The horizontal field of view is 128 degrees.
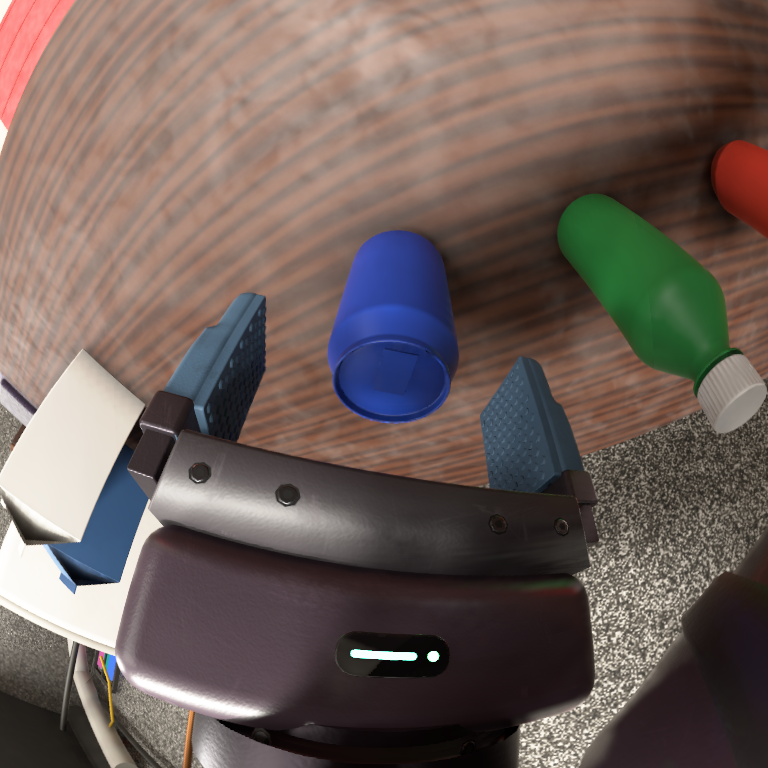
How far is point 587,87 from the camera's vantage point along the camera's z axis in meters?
0.121

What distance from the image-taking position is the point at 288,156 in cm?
17.1

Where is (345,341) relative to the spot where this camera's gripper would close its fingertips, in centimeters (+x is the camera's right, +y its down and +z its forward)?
(-1.7, -0.9, 0.5)

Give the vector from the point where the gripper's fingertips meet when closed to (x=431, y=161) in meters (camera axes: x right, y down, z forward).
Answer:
(0.027, -0.122, 0.040)

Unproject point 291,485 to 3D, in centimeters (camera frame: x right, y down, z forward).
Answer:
(-1.7, 1.9, 6.1)

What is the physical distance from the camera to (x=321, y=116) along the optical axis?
15.3 centimetres

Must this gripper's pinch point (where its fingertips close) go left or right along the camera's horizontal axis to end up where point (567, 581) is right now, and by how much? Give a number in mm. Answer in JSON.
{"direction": "right", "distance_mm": 39}

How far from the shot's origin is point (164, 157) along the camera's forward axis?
16.3cm

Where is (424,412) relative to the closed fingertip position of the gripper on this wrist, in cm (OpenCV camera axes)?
(1.7, 2.1, 2.5)

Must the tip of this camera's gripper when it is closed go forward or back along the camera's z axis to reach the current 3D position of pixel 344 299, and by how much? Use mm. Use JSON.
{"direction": "forward", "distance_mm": 28}

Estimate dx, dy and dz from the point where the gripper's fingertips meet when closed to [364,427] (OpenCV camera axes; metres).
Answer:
(-0.021, 0.054, 0.225)

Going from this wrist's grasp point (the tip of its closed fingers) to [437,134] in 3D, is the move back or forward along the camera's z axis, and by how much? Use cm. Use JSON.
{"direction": "forward", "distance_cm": 2.8}

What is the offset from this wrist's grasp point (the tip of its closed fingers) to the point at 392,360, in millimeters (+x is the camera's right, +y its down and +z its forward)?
(2, -1, 4)

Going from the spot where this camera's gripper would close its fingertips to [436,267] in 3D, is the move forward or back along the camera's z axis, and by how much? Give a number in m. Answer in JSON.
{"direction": "forward", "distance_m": 0.044}

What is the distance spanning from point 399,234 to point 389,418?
10.7 centimetres

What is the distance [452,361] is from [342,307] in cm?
5.5

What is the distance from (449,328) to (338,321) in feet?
0.156

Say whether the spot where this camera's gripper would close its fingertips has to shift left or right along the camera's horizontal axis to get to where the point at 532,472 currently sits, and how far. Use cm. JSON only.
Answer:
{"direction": "right", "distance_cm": 4.6}

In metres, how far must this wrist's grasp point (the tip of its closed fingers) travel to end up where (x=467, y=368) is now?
0.172

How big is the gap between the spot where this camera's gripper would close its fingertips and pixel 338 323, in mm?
30
